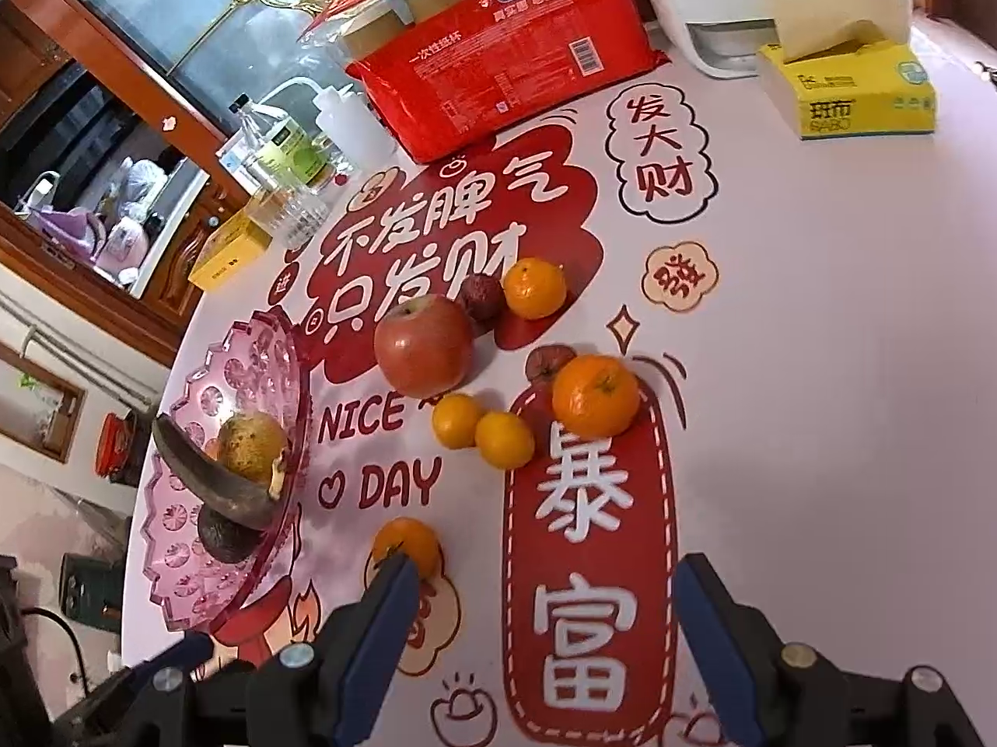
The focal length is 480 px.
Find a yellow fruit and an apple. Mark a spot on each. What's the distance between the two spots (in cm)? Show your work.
Yellow fruit: at (503, 438), depth ≈ 25.8 cm
Apple: at (421, 340), depth ≈ 27.9 cm
Offset in the image plane ≈ 8.0 cm
Depth offset = 27.9 − 25.8 = 2.1 cm
Total distance = √(offset in the image plane² + depth offset²) = √(8.0² + 2.1²) = 8.3 cm
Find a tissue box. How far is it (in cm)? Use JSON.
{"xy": [862, 92], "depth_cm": 22.2}
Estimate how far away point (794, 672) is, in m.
0.067
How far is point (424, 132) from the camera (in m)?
0.409
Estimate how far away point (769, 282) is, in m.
0.255
